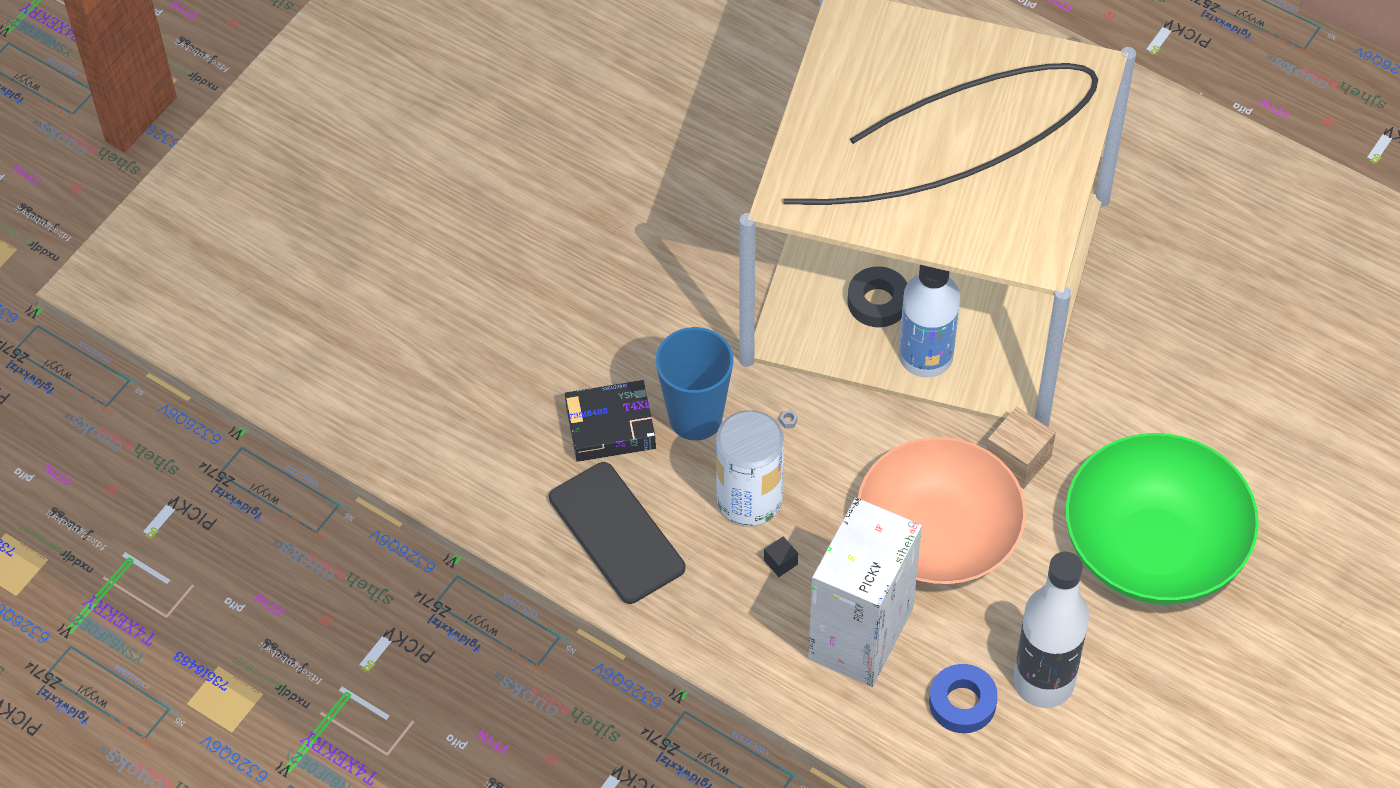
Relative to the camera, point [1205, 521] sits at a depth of 3.0 meters.
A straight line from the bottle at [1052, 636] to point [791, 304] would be 0.5 meters long.
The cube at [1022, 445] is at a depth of 3.0 meters.
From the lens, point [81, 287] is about 3.2 meters away.
